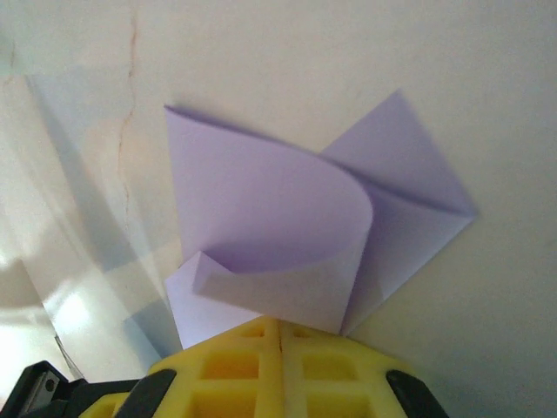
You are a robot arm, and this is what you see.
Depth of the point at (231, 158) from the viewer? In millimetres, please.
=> 82
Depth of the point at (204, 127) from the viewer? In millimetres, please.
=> 85
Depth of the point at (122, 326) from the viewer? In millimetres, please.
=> 230
